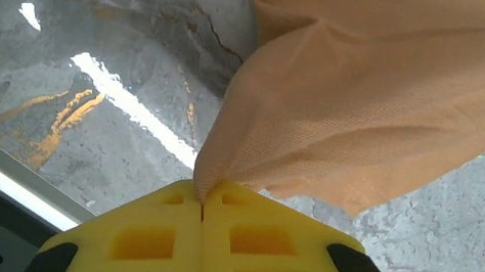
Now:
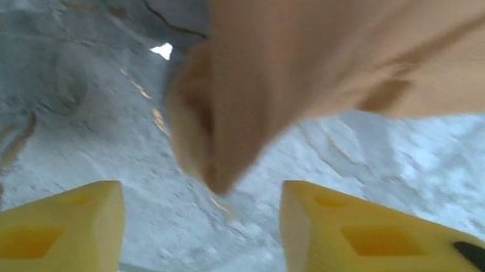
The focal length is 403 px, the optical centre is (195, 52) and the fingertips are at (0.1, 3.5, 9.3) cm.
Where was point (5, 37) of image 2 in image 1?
[114, 25]
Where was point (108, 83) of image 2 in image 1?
[167, 75]
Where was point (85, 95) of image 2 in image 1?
[148, 80]
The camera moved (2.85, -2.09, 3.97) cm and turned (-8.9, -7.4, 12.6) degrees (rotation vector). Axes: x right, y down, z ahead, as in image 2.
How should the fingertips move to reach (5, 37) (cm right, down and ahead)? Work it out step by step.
Match in image 1: (114, 25)
Lens distortion: small
Without the rotation = (114, 25) rotated by (8.9, 7.4, -12.6) degrees = (155, -25)
Parallax in x = 155 - 5 = 150 px
Pixels from centre = 155 - 195 = -40 px
Depth = (focal length * move right - pixels from centre * move ahead) / parallax = (403 * 2.85 - (-40) * 3.97) / 150 = (1148.55 - (-158.8)) / 150 = 1307.35 / 150 = 8.7 cm
Right of the camera = (x - centre x) * depth / focal length = (5 - 195) * 8.7 / 403 = -4.1 cm
Down from the camera = (y - centre y) * depth / focal length = (37 - 52) * 8.7 / 403 = -0.3 cm
From the fingertips = (right, down, depth) - fingertips = (-4.1, -0.3, 8.7) - (0.1, 3.5, 9.3) = (-4.2, -3.8, -0.6) cm
Is that point where the fingertips would close? no
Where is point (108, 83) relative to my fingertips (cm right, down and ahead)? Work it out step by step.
Match in image 1: (167, 75)
Lens distortion: small
Without the rotation = (167, 75) rotated by (8.9, 7.4, -12.6) degrees = (218, 13)
Parallax in x = 218 - 108 = 110 px
Pixels from centre = 218 - 195 = 23 px
Depth = (focal length * move right - pixels from centre * move ahead) / parallax = (403 * 2.85 - 23 * 3.97) / 110 = (1148.55 - 91.31) / 110 = 1057.24 / 110 = 9.6 cm
Right of the camera = (x - centre x) * depth / focal length = (108 - 195) * 9.6 / 403 = -2.1 cm
Down from the camera = (y - centre y) * depth / focal length = (83 - 52) * 9.6 / 403 = 0.7 cm
From the fingertips = (right, down, depth) - fingertips = (-2.1, 0.7, 9.6) - (0.1, 3.5, 9.3) = (-2.2, -2.8, 0.3) cm
Is that point where the fingertips would close? no
